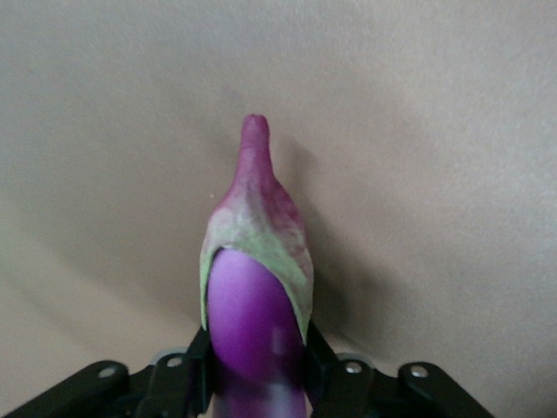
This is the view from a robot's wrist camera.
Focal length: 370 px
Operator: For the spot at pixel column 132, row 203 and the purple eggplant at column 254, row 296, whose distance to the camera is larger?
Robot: the spot at pixel column 132, row 203
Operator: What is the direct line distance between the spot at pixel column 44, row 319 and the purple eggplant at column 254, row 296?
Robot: approximately 14.6 cm
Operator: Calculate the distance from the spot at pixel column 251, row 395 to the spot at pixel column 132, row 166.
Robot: approximately 10.1 cm
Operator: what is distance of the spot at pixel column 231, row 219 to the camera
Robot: approximately 11.2 cm
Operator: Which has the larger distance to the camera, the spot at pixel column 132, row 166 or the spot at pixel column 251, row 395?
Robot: the spot at pixel column 132, row 166
